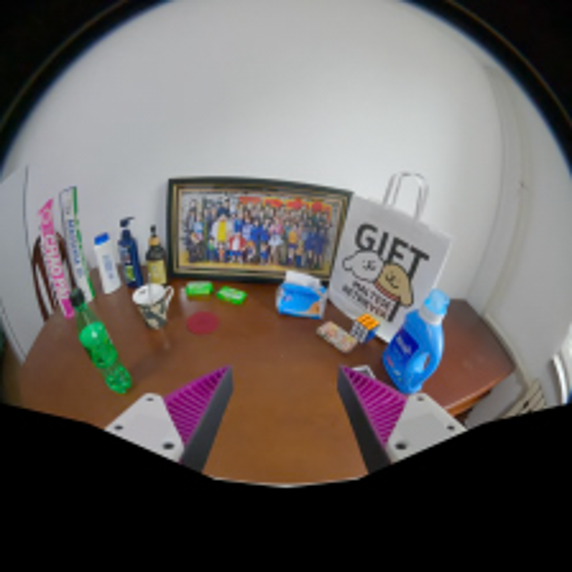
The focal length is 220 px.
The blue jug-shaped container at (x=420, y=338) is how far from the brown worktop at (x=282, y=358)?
Roughly 32.0 cm.
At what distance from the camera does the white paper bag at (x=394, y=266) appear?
Roughly 53.1 cm.
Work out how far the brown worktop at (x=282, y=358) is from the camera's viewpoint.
Roughly 51.4 cm.
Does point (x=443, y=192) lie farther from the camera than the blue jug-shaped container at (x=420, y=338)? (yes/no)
Yes.
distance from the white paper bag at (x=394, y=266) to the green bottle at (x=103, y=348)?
Roughly 67.4 cm.
